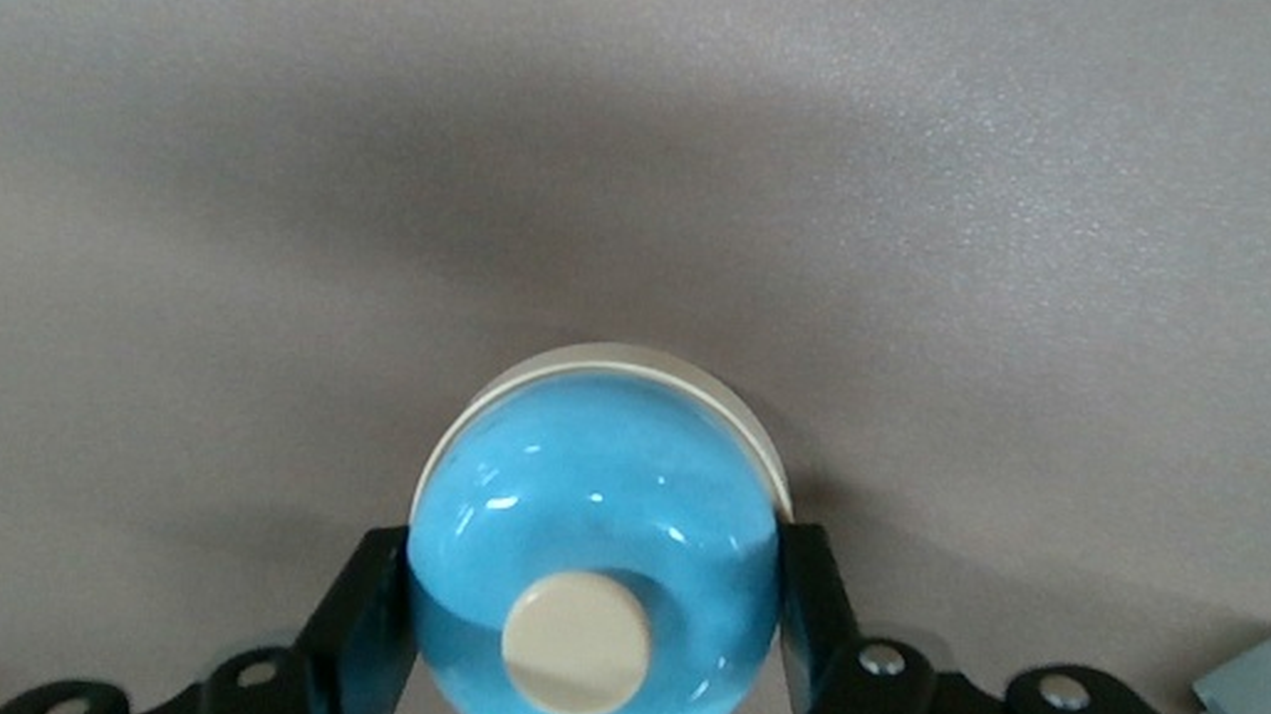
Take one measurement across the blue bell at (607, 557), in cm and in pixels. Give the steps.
True size: about 5.4 cm
Edges: (410, 557), (776, 557)
Apparent size = 776 - 410 = 366 px
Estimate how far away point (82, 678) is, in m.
0.172
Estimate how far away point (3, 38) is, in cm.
16.5
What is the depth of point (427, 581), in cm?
13.9
